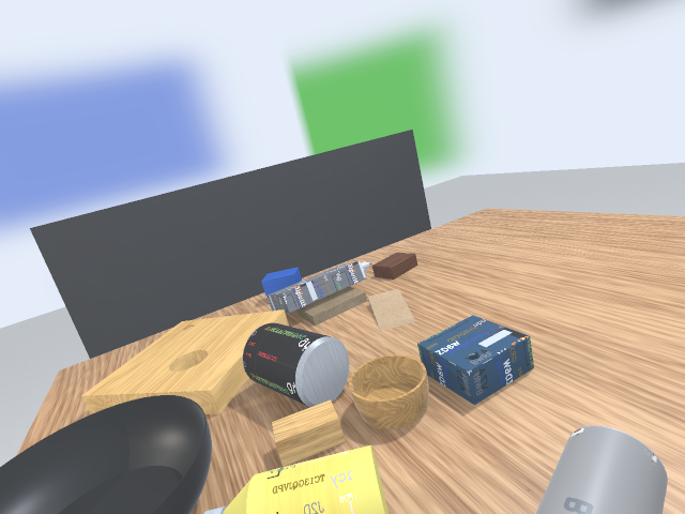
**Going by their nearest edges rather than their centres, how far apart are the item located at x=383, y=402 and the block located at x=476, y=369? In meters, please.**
0.016 m

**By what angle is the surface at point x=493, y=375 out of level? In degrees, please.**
90 degrees

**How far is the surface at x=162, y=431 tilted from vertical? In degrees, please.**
37 degrees

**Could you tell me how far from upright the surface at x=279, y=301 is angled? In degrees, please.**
1 degree

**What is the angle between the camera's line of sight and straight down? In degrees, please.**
75 degrees

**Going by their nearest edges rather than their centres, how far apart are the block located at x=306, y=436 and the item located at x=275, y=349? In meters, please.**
0.016 m

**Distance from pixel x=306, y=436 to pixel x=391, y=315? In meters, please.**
0.265 m

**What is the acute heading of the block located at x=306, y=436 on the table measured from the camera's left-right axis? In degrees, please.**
15 degrees

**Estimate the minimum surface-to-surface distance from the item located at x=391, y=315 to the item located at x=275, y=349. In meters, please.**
0.112 m

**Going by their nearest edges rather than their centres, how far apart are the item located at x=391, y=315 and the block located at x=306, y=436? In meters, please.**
0.183 m

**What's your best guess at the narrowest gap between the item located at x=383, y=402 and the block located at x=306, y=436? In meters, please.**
0.020 m

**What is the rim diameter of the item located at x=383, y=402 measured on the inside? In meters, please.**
0.071 m

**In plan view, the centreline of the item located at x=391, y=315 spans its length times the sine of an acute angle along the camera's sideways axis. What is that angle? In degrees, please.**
1 degree

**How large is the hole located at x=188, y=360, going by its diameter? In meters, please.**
0.052 m

